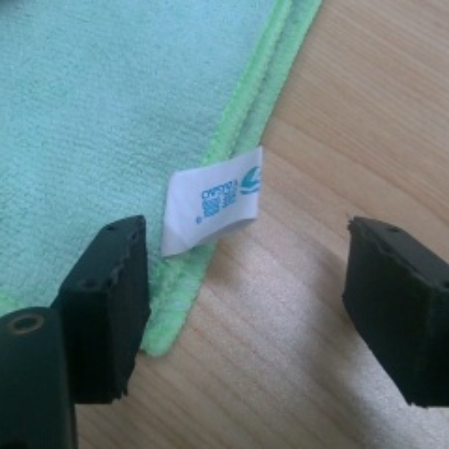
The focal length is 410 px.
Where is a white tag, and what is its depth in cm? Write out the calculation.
Position in the image: (214, 191)
Edges: (201, 168), (221, 235)
Apparent size = sqrt((221 - 201)^2 + (235 - 168)^2) = 70 px
Real size: about 1.9 cm
Distance = focal length * real size / apparent size = 410 * 1.9 / 70 = 11.1 cm
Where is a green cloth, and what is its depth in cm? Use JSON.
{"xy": [14, 124], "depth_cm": 11.7}
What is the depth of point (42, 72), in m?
0.134
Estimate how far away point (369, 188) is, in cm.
12.2
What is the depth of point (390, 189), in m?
0.122
